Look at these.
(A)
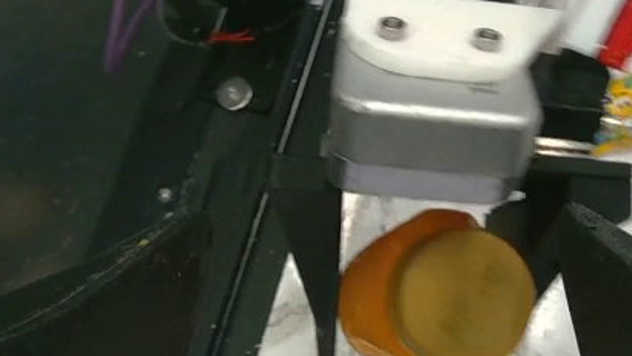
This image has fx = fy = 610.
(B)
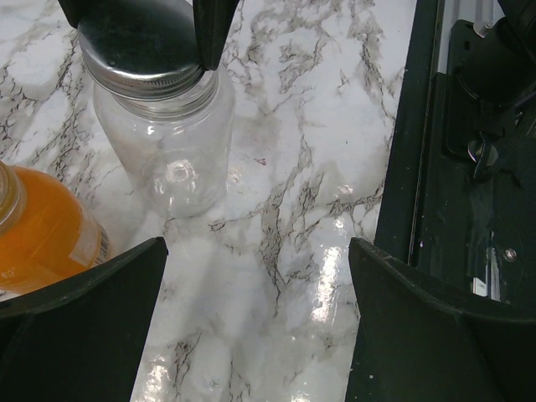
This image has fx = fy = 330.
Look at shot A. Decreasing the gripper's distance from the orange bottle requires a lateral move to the right.
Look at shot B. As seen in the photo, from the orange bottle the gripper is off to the right.
